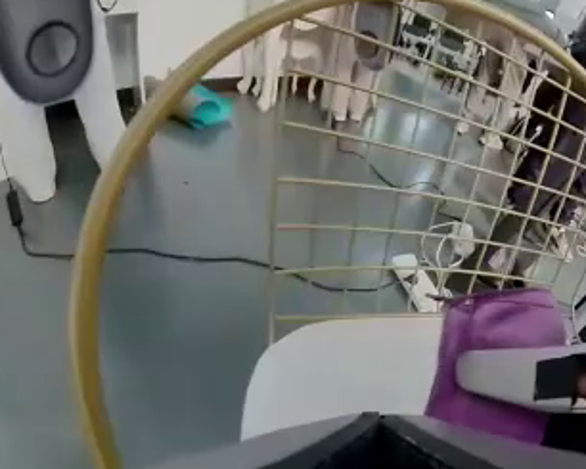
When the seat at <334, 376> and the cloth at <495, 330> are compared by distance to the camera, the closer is the cloth.
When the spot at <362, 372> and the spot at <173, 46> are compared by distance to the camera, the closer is the spot at <362, 372>.
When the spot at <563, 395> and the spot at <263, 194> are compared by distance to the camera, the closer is the spot at <563, 395>.
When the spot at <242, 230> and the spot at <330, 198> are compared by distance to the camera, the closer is the spot at <242, 230>.
